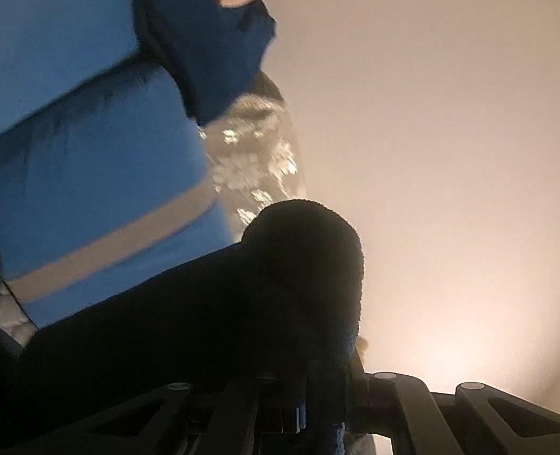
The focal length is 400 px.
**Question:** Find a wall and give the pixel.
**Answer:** x=492, y=123

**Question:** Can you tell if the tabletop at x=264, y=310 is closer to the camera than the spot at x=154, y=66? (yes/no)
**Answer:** I can't tell, because I don't see any tabletop.

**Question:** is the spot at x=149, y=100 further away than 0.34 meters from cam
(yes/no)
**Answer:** yes

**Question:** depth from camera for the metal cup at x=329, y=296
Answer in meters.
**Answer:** No metal cup in view, so I can't say.

